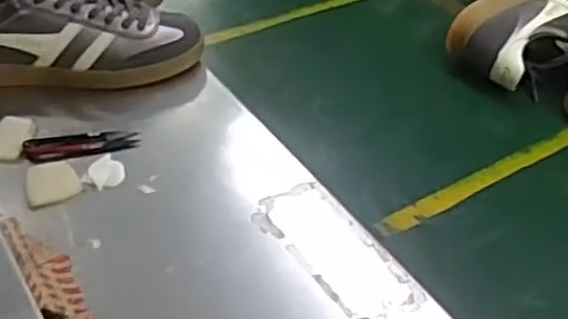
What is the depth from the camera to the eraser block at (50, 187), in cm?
64.0
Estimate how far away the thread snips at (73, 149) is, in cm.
68.1
